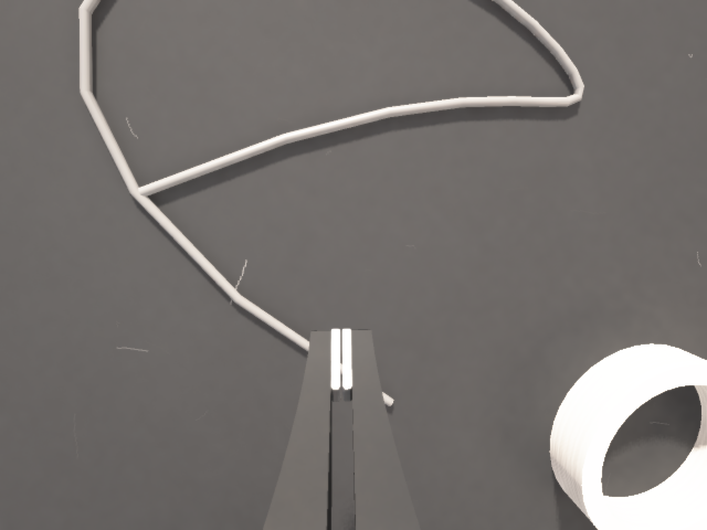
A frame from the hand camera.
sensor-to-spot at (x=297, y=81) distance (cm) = 16
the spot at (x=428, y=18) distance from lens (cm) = 17
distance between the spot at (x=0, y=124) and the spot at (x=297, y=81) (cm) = 11
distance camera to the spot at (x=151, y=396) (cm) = 18
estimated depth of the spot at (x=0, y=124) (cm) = 15
